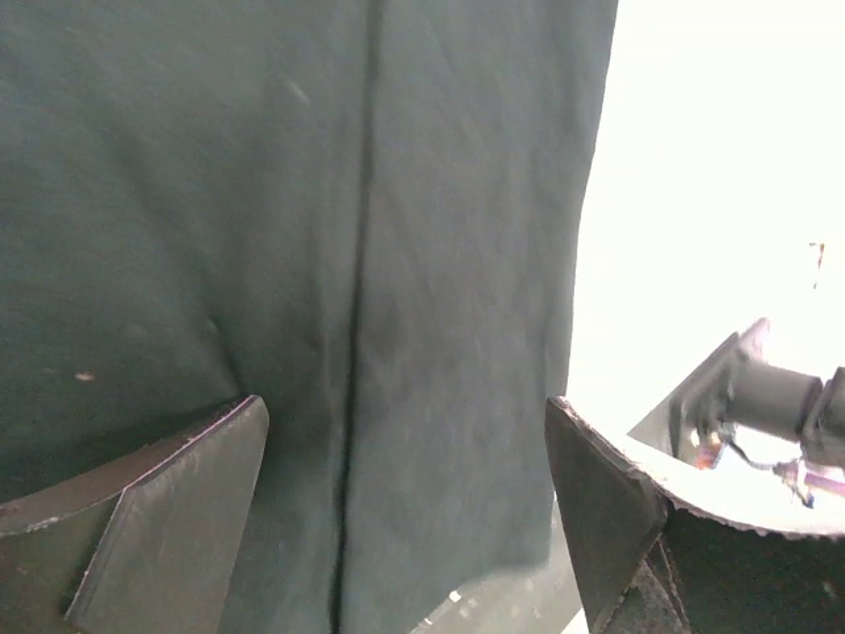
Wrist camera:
> How far is the black cloth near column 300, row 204 from where the picture was taken?
5.4 inches
> Which way is the black cloth from the fingertips, left or right, and how far?
1.1 inches left
